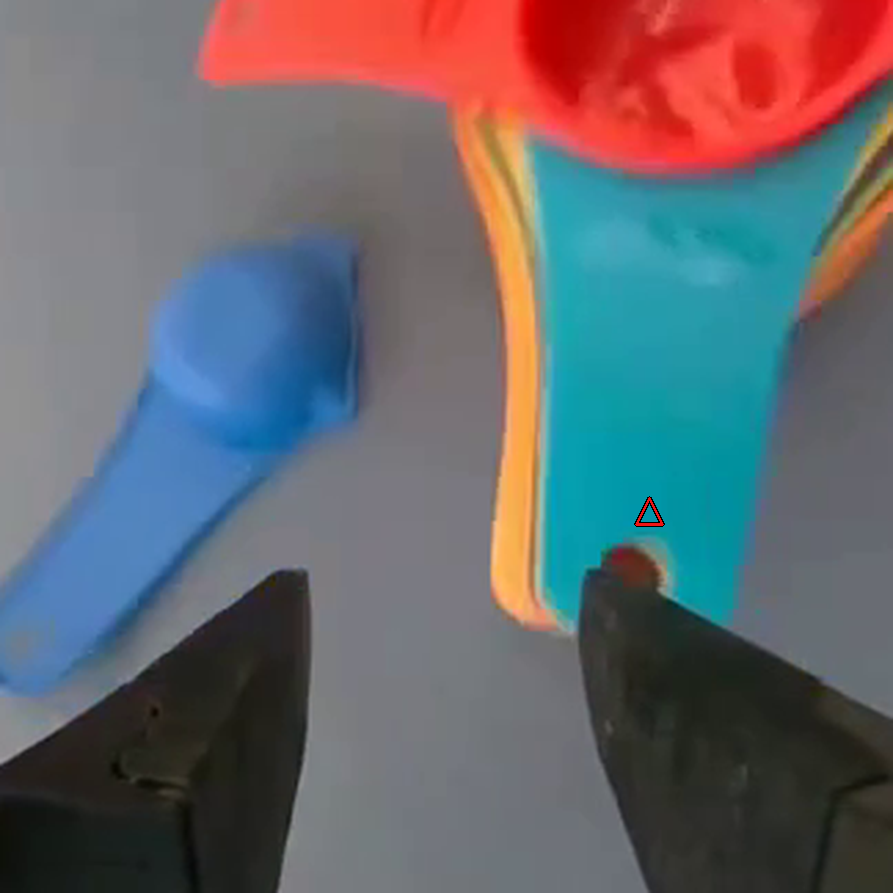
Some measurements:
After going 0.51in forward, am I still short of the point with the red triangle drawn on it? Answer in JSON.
{"value": true}
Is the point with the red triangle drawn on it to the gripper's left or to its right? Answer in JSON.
{"value": "right"}
